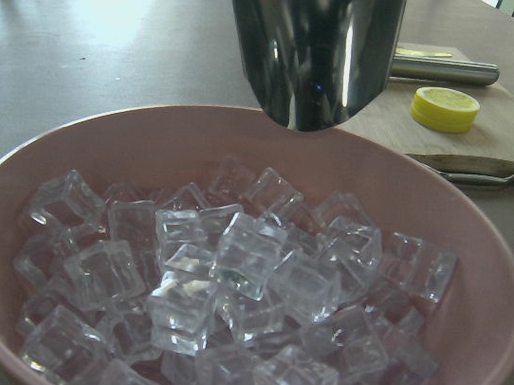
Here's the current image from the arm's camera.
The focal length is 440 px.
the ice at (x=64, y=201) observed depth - 19.6cm.
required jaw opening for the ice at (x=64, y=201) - 3.1cm.
